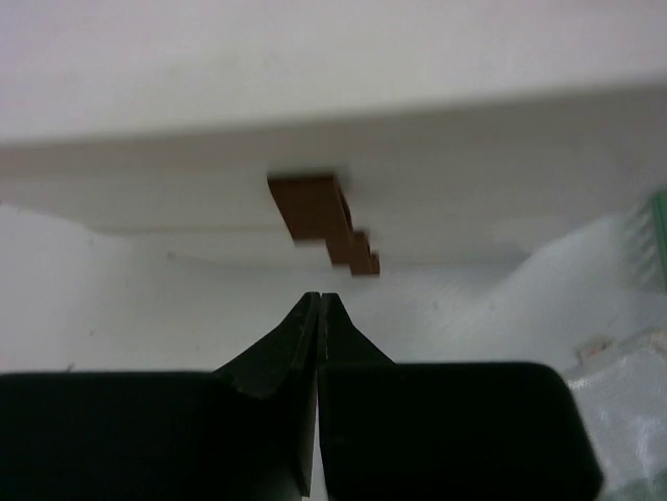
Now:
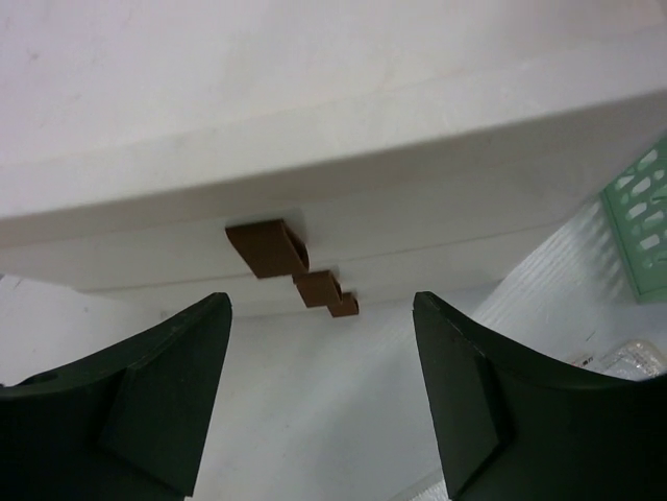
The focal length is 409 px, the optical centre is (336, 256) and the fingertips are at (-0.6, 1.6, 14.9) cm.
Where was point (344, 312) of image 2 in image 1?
[364, 271]
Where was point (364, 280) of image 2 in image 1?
[394, 242]
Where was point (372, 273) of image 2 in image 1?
[406, 237]
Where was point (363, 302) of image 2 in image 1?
[384, 262]
